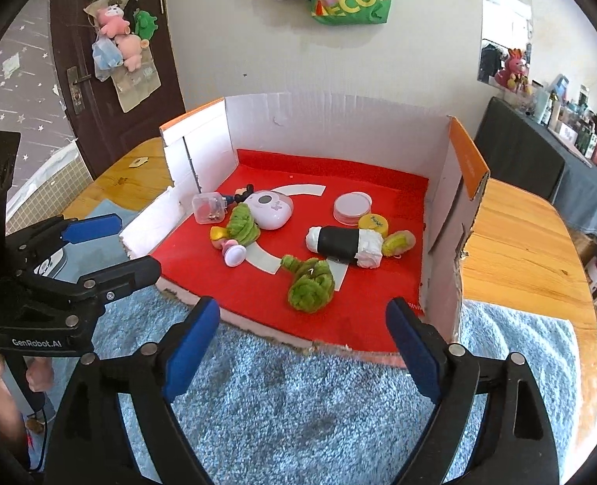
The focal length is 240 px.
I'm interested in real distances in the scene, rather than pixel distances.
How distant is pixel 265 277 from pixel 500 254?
256 mm

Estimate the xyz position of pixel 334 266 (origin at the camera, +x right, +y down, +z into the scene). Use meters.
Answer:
(0.031, 0.020, 0.202)

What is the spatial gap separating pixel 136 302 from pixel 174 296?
8.6 cm

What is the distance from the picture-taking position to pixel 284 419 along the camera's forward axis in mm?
126

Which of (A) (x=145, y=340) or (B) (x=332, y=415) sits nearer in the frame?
(B) (x=332, y=415)

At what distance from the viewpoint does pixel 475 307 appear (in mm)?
156

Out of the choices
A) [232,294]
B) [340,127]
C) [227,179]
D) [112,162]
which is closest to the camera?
[232,294]

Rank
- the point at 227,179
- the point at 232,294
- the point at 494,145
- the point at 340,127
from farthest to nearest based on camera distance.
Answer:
the point at 494,145
the point at 227,179
the point at 340,127
the point at 232,294

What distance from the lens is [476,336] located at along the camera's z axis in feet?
0.46

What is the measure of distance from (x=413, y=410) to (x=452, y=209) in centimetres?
15.4

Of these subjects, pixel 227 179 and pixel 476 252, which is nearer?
pixel 476 252

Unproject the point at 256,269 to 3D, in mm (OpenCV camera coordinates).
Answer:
(-37, 24, 206)

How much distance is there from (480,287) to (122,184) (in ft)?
1.89

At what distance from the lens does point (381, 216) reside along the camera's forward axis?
224 mm

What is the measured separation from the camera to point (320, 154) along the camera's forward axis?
0.28 metres

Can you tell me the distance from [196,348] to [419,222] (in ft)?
0.76

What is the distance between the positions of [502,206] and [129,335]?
0.48 m

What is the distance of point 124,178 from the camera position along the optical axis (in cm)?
38.8

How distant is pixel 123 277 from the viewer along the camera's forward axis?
4.17 inches

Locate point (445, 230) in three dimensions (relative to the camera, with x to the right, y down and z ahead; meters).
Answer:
(0.124, -0.010, 0.177)

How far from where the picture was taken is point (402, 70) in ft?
2.74

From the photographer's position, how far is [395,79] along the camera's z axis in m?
0.88

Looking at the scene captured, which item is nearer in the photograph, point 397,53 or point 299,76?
point 397,53
